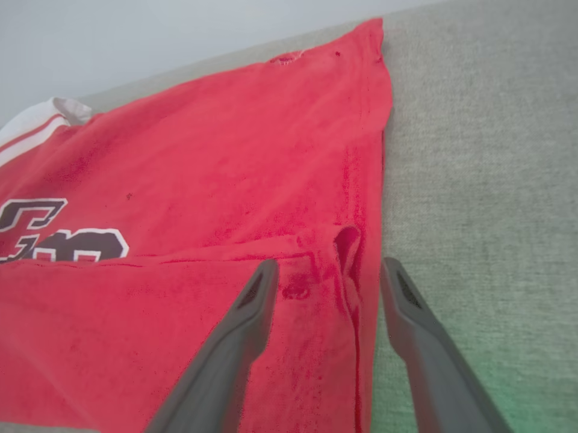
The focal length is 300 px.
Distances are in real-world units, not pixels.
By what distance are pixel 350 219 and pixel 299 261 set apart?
3.0 centimetres

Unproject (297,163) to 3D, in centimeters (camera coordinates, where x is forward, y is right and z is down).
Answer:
(16.5, 0.6, -3.0)

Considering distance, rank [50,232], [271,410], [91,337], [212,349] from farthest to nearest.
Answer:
[50,232] > [91,337] > [271,410] > [212,349]

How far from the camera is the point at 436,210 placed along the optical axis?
0.438 feet

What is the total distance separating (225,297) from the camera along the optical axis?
0.135 metres

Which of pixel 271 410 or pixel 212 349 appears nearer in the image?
pixel 212 349

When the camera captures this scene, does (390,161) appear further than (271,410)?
Yes

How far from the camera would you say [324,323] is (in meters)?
0.114

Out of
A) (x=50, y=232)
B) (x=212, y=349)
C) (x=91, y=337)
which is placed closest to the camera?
(x=212, y=349)

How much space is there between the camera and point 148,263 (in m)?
0.163

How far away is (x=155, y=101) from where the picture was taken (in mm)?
245

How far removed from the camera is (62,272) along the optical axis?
0.593 ft

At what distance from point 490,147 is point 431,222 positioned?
5.2 cm

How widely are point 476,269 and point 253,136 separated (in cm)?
14.5

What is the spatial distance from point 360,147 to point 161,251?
12.1 centimetres

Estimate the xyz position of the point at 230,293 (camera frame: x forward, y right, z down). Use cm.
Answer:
(13.6, -2.5, 3.4)

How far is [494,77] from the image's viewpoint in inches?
6.19

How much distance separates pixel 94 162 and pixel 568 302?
0.301 m

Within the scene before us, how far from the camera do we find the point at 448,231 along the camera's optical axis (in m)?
0.127

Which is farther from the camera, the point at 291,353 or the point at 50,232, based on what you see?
the point at 50,232

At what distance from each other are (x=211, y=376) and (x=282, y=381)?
0.055 m

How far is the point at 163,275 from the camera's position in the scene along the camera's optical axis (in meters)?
0.153

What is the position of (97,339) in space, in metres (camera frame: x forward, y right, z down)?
(0.149, -0.091, 0.059)
